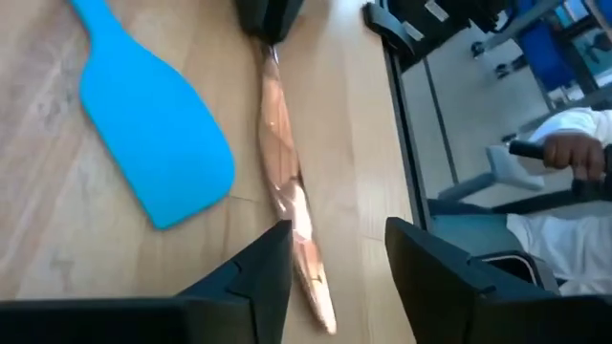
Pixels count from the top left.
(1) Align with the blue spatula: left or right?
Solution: Pretty sure it's left.
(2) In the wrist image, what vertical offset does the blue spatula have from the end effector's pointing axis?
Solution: 4.1 cm up in the wrist view.
